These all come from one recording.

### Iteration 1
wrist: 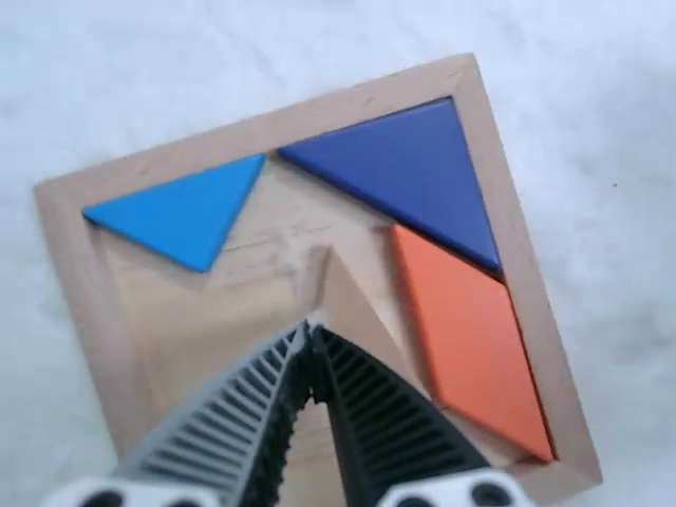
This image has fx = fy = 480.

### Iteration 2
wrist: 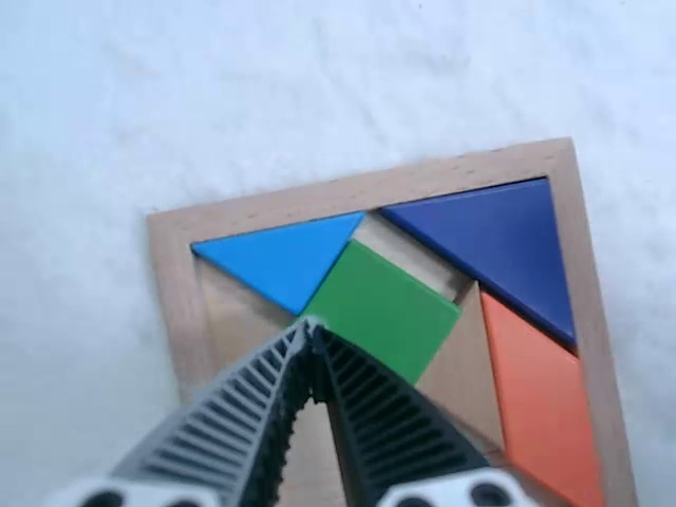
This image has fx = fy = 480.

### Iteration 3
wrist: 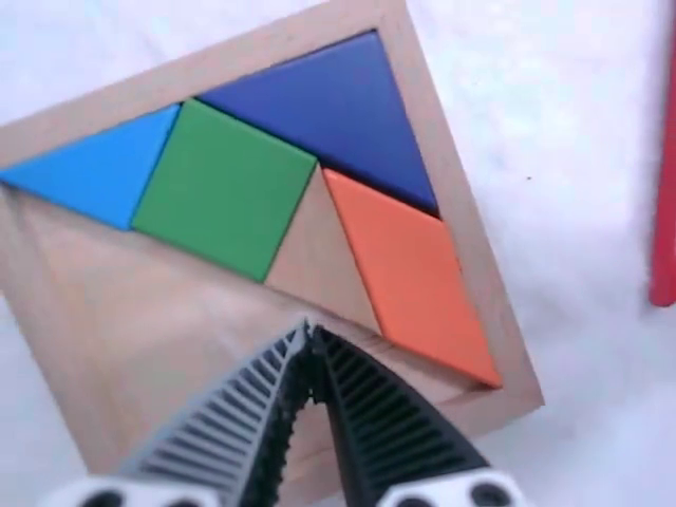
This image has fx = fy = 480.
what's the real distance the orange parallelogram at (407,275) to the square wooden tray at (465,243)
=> 18 millimeters
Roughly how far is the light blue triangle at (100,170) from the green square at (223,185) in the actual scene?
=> 30 millimeters
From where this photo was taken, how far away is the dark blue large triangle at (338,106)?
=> 123 millimeters
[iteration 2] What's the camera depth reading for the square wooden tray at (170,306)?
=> 130 millimeters
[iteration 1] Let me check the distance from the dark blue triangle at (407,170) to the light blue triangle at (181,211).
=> 60 millimeters
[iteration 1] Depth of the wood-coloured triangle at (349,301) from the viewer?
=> 131 millimeters
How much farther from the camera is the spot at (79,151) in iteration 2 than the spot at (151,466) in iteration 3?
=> 53 millimeters
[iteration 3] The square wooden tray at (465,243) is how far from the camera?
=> 130 millimeters
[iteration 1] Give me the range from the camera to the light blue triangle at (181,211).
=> 122 millimeters
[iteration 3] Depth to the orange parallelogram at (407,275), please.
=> 127 millimeters
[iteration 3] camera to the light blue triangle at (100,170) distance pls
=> 118 millimeters
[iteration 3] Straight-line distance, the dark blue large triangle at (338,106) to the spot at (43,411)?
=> 114 millimeters
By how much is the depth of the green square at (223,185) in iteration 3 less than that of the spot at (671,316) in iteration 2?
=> 23 millimeters
